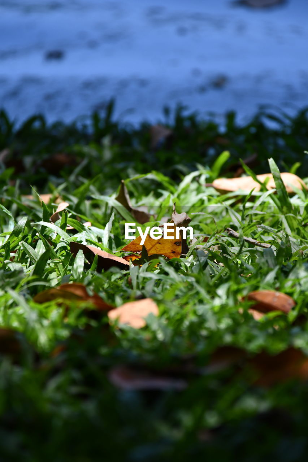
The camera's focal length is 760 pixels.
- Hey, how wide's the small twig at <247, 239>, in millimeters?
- 4 mm
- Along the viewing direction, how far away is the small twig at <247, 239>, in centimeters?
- 73.3 cm
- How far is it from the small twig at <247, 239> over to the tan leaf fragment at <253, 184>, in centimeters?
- 16.3 cm
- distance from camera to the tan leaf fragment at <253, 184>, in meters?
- 0.881 m
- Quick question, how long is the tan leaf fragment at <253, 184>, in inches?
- 4.2 in
